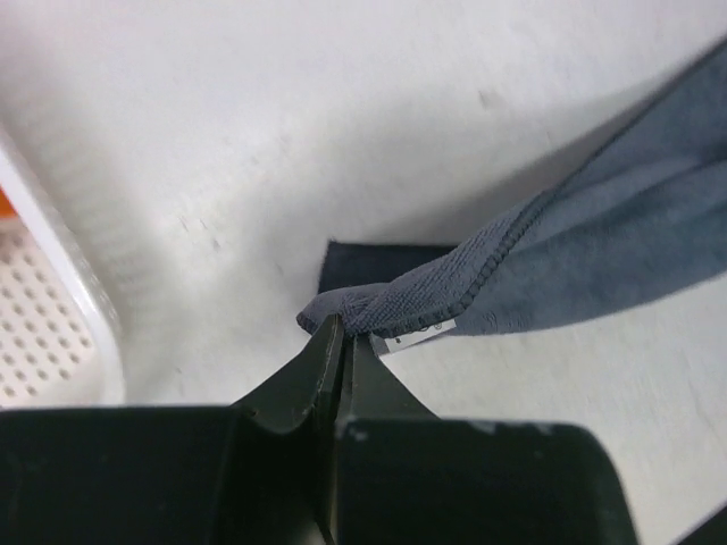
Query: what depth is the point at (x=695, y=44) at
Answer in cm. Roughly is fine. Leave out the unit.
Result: 35
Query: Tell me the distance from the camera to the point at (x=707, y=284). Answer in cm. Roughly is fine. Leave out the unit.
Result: 38
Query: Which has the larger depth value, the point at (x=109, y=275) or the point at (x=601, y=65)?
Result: point at (x=601, y=65)
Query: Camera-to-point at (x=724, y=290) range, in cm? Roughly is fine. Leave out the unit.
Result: 39
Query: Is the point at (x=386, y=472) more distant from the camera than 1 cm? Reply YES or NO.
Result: YES
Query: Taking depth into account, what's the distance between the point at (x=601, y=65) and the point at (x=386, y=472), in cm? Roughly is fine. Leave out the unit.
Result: 40
